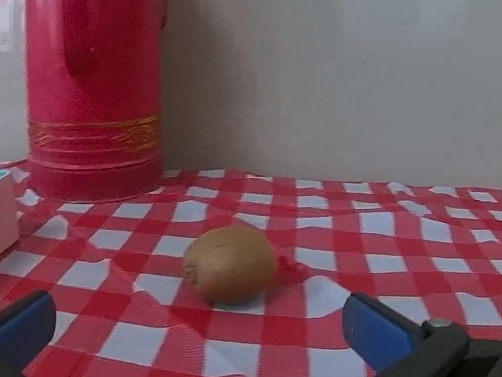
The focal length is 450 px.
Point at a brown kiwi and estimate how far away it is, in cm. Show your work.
Pixel: (230, 263)
Edge pixels: (184, 264), (276, 264)
Span in the image = 276 - 184 = 92 px
Physical span ≈ 5.5 cm
Depth = focal length · physical span / span in the image = 450 · 5.5 / 92 = 26.9 cm
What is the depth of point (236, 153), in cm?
54.5
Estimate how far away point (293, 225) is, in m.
0.376
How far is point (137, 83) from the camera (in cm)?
42.5
